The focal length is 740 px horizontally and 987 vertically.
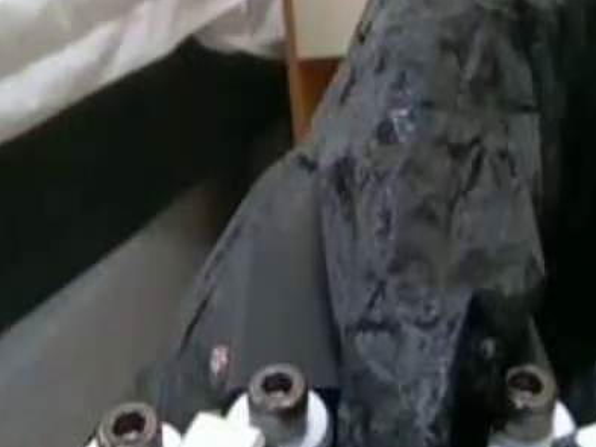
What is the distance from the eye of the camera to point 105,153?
678 millimetres

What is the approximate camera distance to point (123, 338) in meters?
0.725

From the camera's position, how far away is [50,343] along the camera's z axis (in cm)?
61.3

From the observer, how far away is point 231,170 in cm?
95.0

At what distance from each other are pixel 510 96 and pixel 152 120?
2.110 feet

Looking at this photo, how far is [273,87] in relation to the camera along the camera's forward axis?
100.7cm

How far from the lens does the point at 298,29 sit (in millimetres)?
858

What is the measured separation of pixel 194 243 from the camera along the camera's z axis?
2.861 feet

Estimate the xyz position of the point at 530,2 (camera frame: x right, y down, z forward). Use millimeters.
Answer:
(48, -34, 152)

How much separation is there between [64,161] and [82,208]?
4.6 cm

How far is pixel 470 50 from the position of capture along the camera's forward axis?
0.444ft

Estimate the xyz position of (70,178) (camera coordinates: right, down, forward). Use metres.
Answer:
(-0.195, -0.029, 0.635)

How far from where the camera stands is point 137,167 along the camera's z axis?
0.733 metres

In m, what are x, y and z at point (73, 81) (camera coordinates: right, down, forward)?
(-0.171, -0.082, 0.565)
